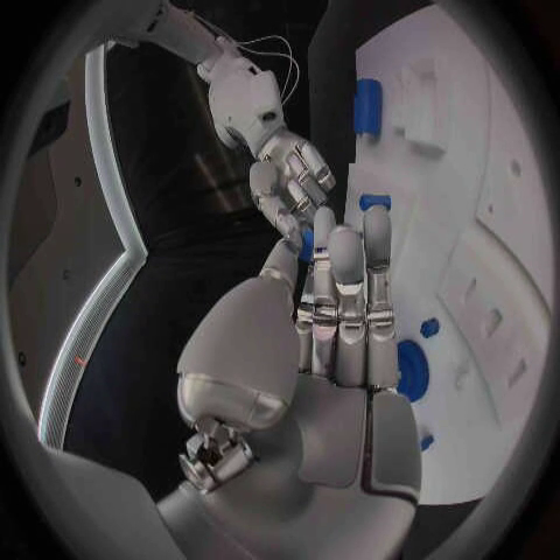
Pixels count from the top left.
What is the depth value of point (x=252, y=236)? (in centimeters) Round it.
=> Somewhere near 132 cm.
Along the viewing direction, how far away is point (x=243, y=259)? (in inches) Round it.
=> About 45 in from the camera.
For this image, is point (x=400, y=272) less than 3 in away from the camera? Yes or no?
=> No
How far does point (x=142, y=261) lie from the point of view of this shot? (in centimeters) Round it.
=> Somewhere near 130 cm.
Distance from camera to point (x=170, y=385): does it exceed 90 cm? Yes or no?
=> No
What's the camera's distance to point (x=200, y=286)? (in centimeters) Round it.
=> Depth: 101 cm.
